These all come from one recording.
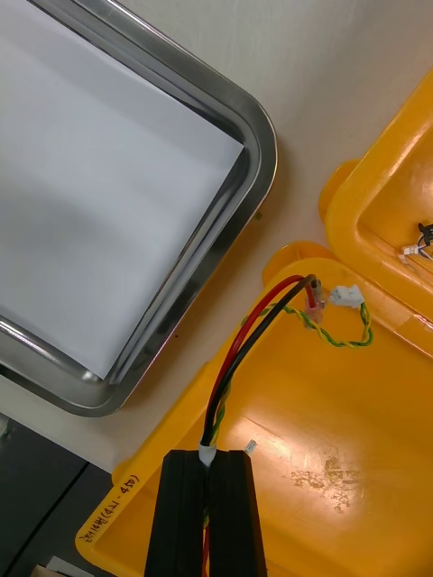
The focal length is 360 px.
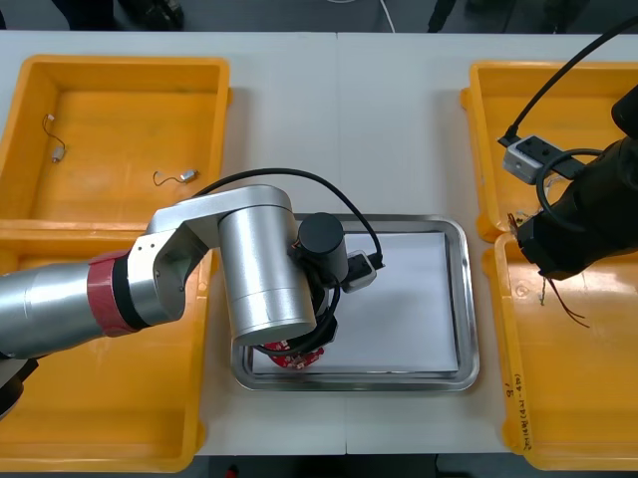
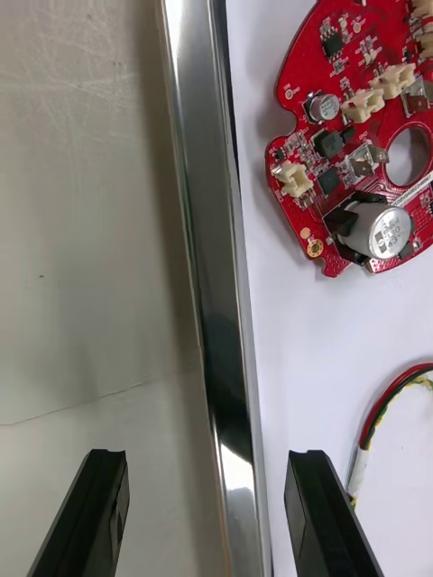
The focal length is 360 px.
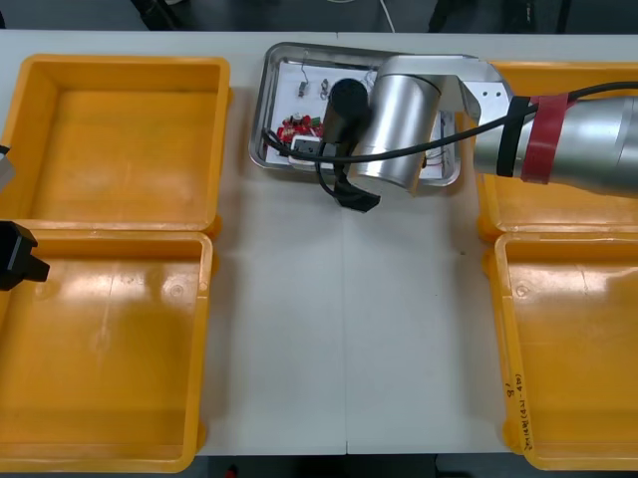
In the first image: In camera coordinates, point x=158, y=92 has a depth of 8.4 inches.
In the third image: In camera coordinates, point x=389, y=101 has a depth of 4.6 inches.
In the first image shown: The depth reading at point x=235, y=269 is 9.9 inches.
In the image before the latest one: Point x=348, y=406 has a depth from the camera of 5.9 inches.
